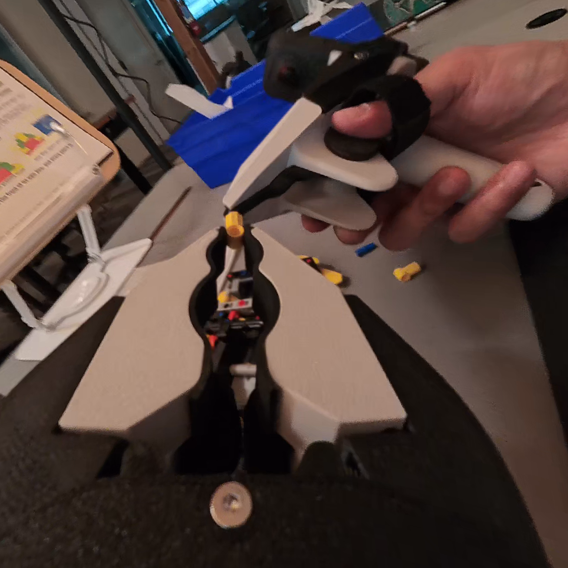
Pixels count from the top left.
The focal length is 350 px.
Estimate the depth separation of point [534, 115] relative to point [170, 500]. (Unit: centimeters) Along the optical axis, point [534, 115] is offset behind point [170, 500] by 12.9 cm.
Taking 4 cm as the threshold, is point [290, 378] beyond it from the camera? yes
Please tell me the depth of point [416, 147] as seen from the camera. (Unit: centimeters) The camera sees point [416, 147] at a depth of 19.1 cm.
Judging from the image, how far is point [290, 378] from point [170, 500]? (Unit: centimeters) A straight line from point [290, 378] to point [170, 500] would be 3.2 cm long.
